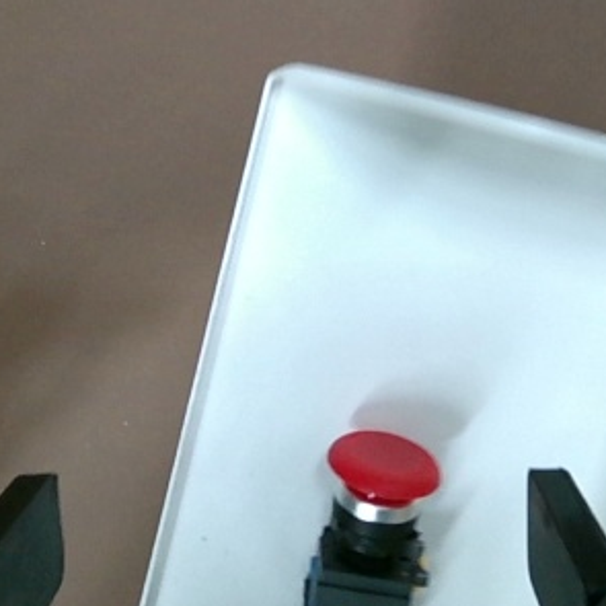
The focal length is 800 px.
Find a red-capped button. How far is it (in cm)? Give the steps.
Location: (385, 469)
Opposite edges: (333, 469), (438, 469)
Size in the image = 438 − 333 = 105 px
Actual size ≈ 3.5 cm
Distance from the camera = focal length × actual size ÷ size in the image = 800 × 3.5 ÷ 105 = 26.7 cm
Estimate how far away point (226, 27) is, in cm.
41.5
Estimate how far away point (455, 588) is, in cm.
29.2
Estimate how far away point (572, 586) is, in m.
0.119
